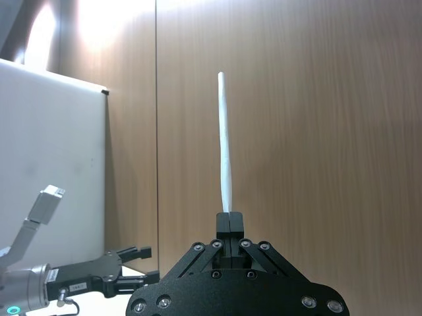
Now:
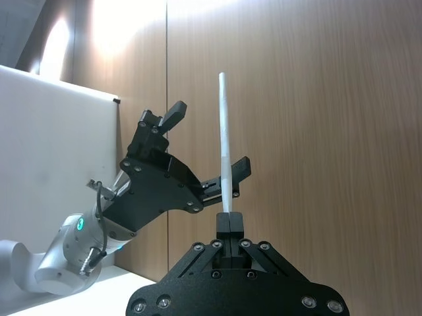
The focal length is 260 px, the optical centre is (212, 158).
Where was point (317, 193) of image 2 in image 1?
[306, 184]
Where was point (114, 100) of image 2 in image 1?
[102, 91]
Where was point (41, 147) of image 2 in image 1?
[27, 138]
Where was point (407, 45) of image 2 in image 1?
[395, 36]
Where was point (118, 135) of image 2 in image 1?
[107, 127]
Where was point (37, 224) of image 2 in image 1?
[24, 218]
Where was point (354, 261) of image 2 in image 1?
[341, 250]
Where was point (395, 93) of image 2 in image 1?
[383, 84]
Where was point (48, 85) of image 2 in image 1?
[33, 75]
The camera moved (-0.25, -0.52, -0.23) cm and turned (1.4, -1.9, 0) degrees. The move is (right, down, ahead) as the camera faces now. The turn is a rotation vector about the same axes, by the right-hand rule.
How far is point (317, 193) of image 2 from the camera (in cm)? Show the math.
In image 1: (306, 184)
Lens distortion: small
Without the rotation = (306, 184) rotated by (-1.4, 1.9, 0) degrees = (316, 191)
Parallax in y = 191 - 193 = -2 px, too small to triangulate
Depth ≈ 47.1 cm
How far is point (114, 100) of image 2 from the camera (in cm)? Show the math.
In image 1: (102, 91)
Lens distortion: small
Without the rotation = (102, 91) rotated by (-1.4, 1.9, 0) degrees = (113, 99)
Parallax in x = 113 - 114 = -1 px, too small to triangulate
Depth ≈ 103.6 cm
